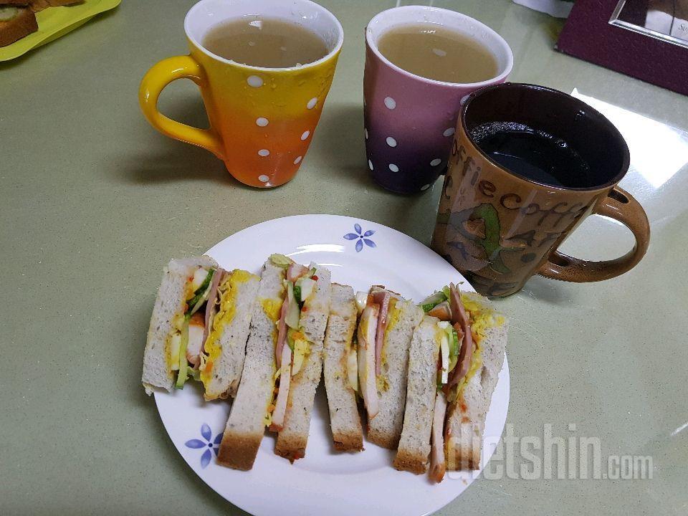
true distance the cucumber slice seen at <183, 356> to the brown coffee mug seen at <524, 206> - 19.9cm
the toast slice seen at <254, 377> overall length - 10.9cm
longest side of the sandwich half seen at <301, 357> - 10.7cm
